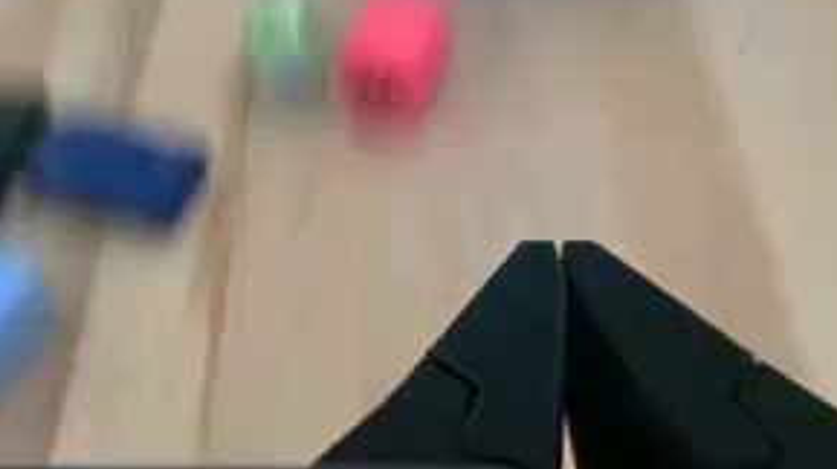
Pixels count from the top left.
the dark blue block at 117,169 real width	3.3 cm
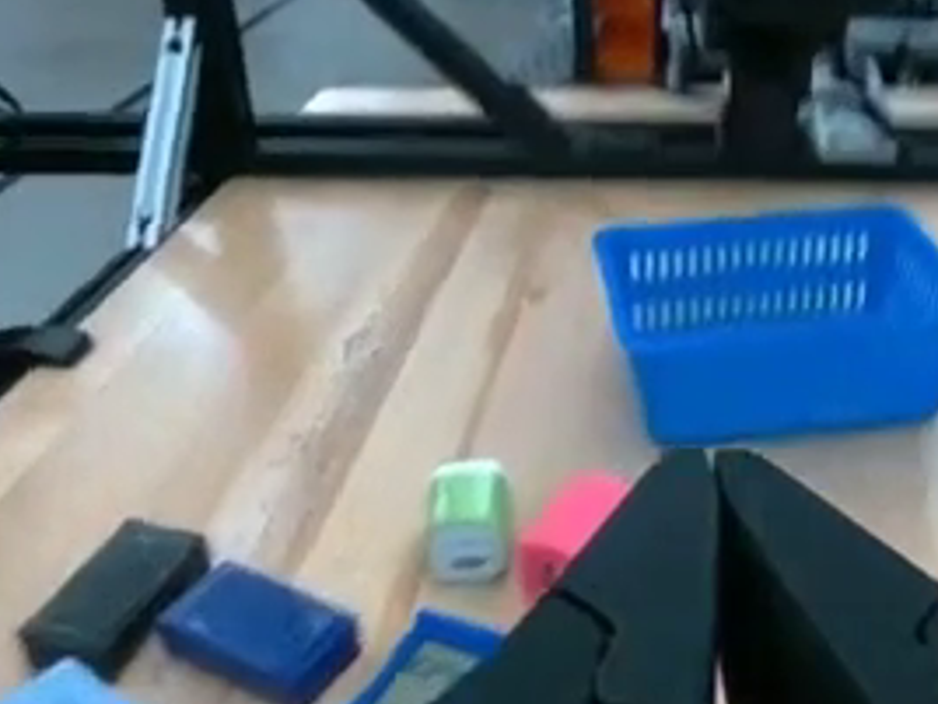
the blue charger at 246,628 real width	3.5 cm
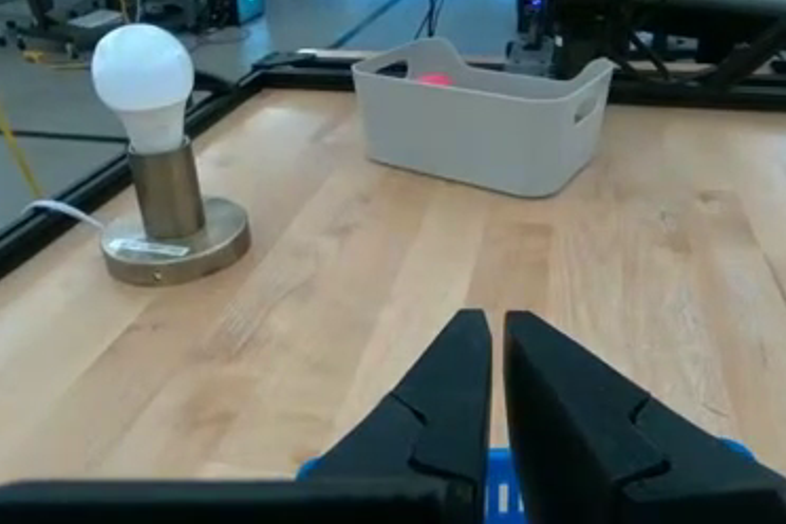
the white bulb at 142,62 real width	5.4 cm
